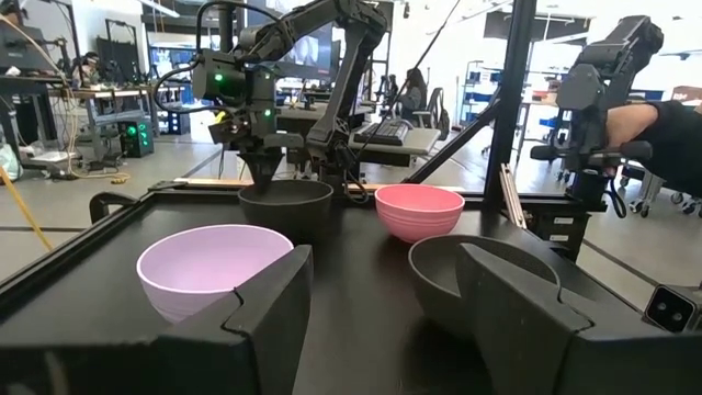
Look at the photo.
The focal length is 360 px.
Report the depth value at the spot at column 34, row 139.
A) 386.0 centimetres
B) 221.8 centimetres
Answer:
A
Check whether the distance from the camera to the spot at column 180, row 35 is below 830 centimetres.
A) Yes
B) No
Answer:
A
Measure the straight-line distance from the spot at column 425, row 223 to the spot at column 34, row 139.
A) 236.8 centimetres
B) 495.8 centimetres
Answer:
B
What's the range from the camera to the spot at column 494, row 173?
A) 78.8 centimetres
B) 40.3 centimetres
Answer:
A
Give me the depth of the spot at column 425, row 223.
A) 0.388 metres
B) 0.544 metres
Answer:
B
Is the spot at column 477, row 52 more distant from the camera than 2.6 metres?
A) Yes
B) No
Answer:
A
